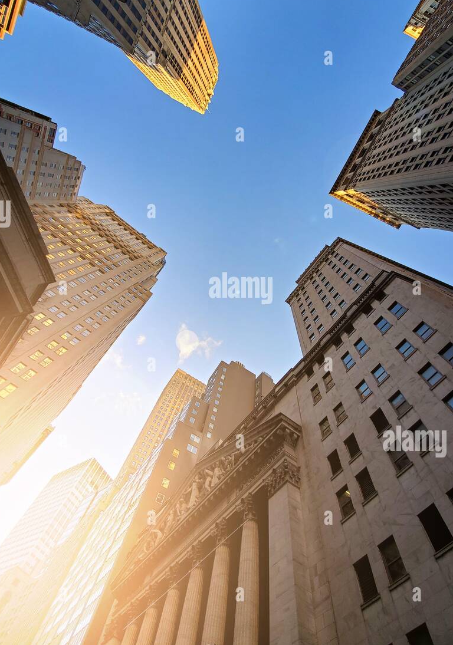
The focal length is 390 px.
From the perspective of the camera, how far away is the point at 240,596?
30295 mm

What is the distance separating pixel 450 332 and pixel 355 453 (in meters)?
11.7

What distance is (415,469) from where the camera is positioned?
2382 cm

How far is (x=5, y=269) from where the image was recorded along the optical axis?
24.1 metres

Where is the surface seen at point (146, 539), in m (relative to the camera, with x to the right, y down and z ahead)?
(-11.09, 30.33, 55.90)

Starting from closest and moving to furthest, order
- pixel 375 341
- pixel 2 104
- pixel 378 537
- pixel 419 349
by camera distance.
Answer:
pixel 378 537 < pixel 419 349 < pixel 375 341 < pixel 2 104

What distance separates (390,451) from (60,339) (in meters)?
63.0

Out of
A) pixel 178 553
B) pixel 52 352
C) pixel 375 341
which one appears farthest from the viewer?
pixel 52 352

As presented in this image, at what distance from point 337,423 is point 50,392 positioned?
64.5m

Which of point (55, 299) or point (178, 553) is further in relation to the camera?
point (55, 299)

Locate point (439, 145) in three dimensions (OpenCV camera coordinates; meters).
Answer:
(32.87, -27.29, 58.60)

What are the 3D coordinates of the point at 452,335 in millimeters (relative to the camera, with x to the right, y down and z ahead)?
(16776, 971, 28396)

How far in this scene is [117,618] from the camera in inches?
2124

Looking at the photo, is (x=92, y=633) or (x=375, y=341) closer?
(x=375, y=341)

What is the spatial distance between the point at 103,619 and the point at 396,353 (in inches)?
2341

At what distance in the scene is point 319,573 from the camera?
26600 mm

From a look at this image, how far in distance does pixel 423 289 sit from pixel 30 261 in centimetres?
3279

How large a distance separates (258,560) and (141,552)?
28.9 meters

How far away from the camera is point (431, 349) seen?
2944 cm

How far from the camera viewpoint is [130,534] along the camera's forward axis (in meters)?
67.9

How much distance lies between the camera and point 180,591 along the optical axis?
4558cm

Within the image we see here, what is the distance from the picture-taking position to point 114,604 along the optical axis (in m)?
58.6
